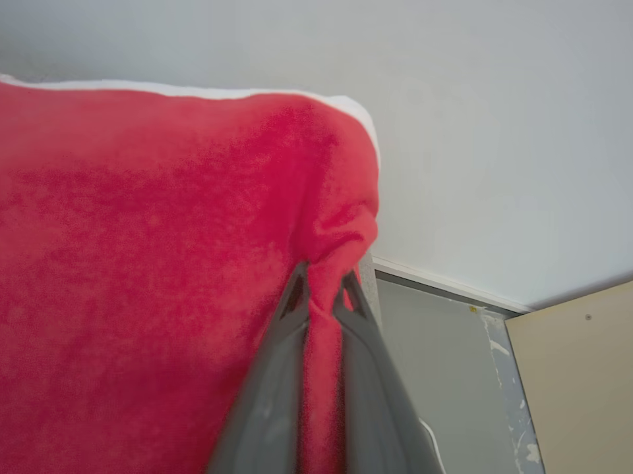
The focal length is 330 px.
Looking at this photo, what's the depth of the spot at pixel 125,37 in inches? -> It's roughly 12.8 inches from the lens.
how far is it the spot at pixel 125,37 to the spot at pixel 108,39
Answer in inches. -> Roughly 0.7 inches.
Where along the depth axis is the spot at pixel 210,47, counting from the camera in inches? -> The camera is 12.9 inches from the spot at pixel 210,47.
What's the camera depth reading for the spot at pixel 149,73 in inches? -> Maybe 14.0 inches.
